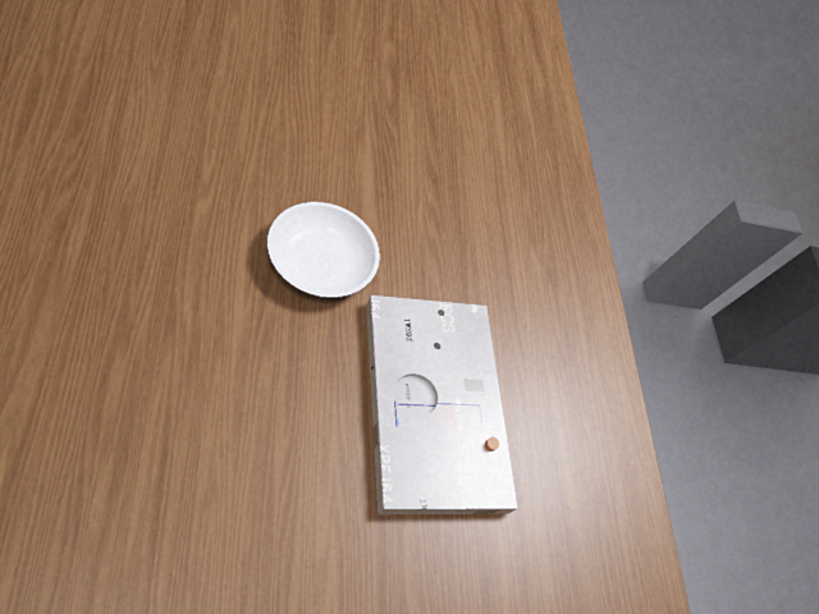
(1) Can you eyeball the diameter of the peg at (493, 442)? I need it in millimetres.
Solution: 10
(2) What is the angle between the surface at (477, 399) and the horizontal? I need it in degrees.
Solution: 0
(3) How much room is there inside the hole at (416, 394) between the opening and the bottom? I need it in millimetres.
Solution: 5
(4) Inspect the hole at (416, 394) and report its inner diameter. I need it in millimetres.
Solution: 35
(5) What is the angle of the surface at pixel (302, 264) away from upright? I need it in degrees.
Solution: 90
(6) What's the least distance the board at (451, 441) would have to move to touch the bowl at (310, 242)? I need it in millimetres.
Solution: 9
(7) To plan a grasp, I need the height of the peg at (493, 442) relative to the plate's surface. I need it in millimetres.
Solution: 6
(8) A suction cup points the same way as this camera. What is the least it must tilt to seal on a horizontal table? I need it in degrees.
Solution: 35
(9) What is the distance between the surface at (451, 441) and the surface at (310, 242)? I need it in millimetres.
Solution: 198
